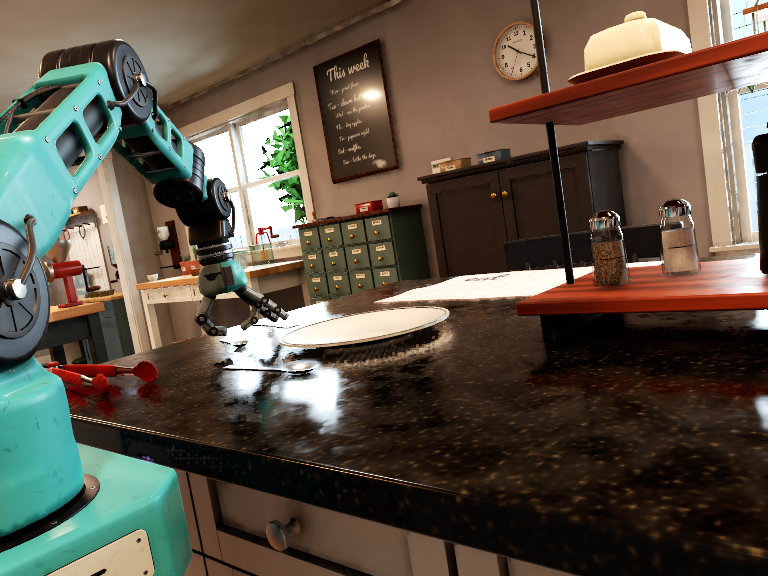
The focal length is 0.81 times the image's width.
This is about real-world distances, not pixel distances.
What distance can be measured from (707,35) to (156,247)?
16.620ft

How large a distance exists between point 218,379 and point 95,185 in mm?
6782

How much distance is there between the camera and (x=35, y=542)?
0.423 m

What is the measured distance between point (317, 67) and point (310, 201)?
3.088 feet

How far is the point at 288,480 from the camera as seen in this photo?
475mm

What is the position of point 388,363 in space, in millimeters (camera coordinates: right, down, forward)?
(5, 89, 739)

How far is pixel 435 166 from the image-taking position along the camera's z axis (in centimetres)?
385.7

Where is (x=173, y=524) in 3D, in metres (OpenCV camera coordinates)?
(-0.166, 0.187, 0.494)

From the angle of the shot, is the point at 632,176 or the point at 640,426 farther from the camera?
the point at 632,176

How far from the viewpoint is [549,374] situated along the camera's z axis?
586mm

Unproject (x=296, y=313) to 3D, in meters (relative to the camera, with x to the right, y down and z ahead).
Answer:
(-0.191, 0.056, 1.366)

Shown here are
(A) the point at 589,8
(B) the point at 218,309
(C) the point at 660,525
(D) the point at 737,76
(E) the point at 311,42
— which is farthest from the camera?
(B) the point at 218,309

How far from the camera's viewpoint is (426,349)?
783 mm

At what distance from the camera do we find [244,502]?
0.701 metres

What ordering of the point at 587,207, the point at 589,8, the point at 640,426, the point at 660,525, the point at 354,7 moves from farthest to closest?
the point at 354,7 > the point at 589,8 > the point at 587,207 > the point at 640,426 > the point at 660,525

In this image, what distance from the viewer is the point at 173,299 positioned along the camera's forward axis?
16.419 ft

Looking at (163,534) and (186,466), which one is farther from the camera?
(186,466)

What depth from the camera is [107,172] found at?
5.836 metres

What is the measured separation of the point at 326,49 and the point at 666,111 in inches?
91.33

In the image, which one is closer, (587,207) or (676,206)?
(676,206)

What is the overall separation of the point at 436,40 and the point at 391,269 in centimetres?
138.8

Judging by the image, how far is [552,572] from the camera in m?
0.451

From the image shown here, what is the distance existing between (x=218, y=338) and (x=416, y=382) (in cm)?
64.2
